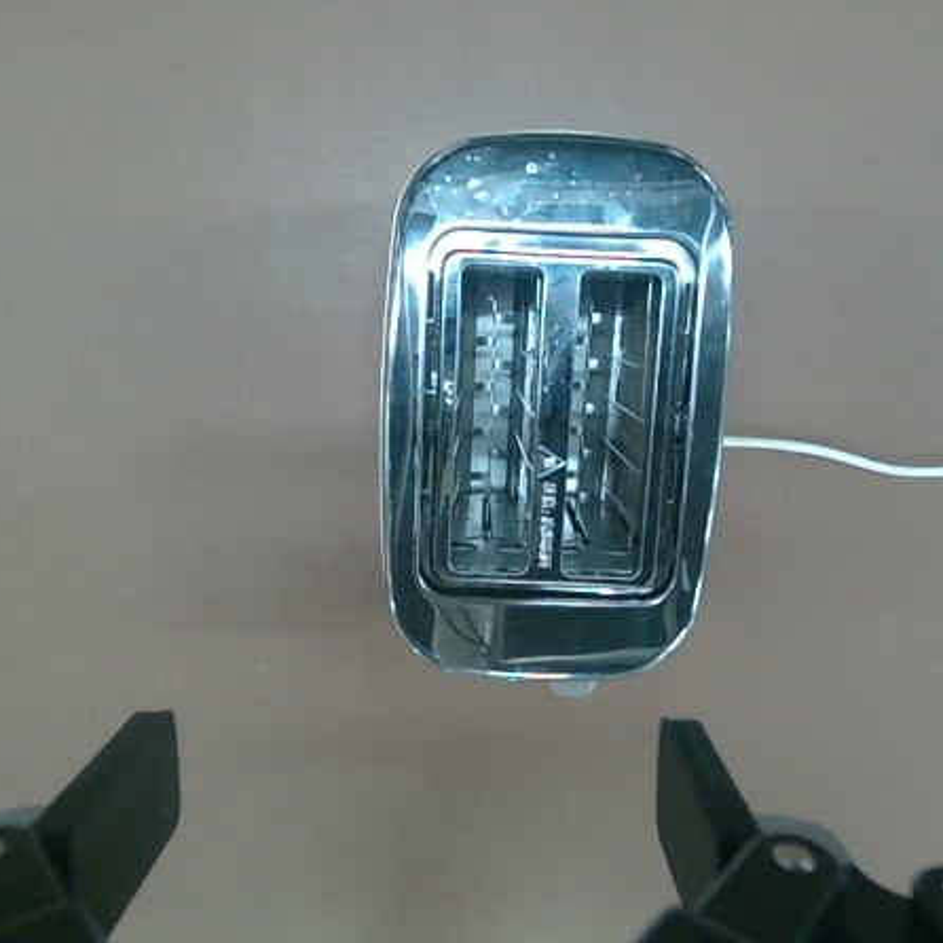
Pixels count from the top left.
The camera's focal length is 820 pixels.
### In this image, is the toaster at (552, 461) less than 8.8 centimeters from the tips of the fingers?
No

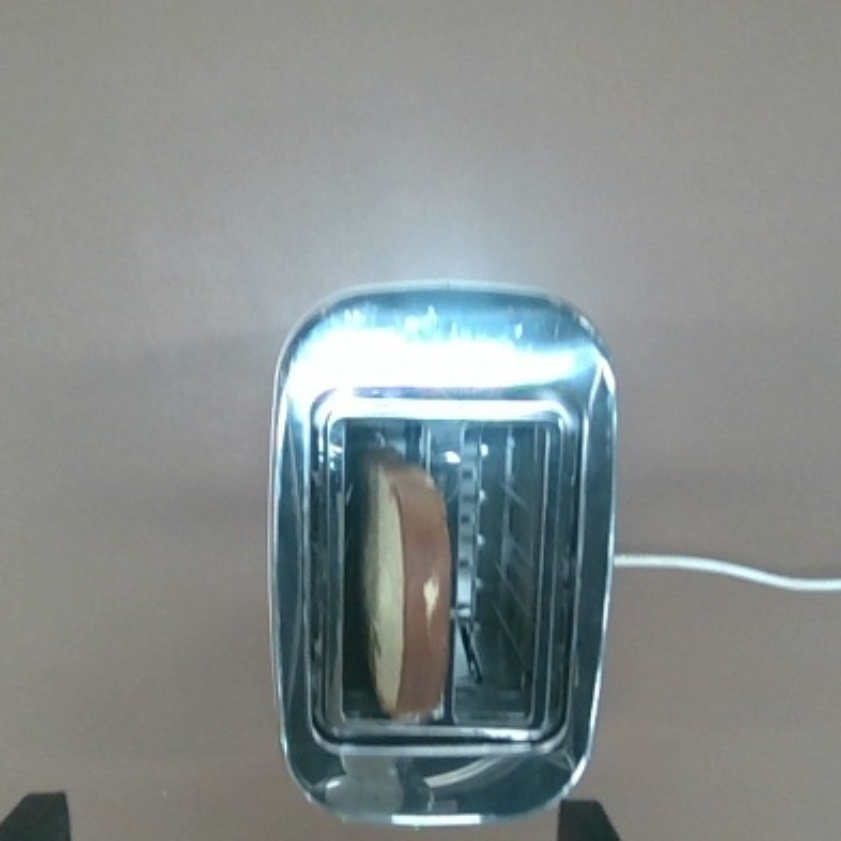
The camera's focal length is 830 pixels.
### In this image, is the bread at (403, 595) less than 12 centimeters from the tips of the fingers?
No

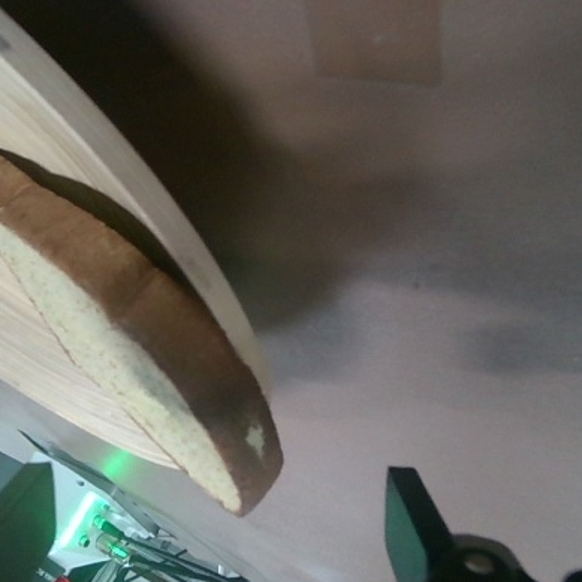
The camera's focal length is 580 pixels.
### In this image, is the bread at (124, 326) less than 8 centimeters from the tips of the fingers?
Yes

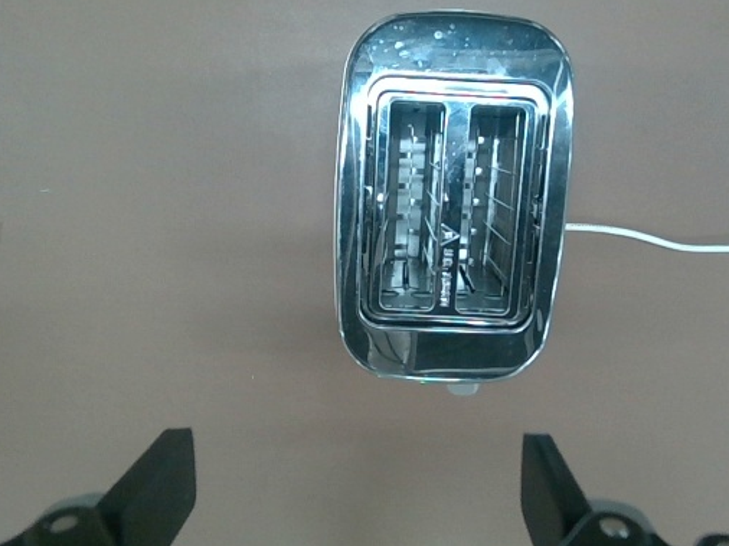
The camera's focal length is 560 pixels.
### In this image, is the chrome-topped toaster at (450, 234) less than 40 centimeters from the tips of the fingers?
Yes

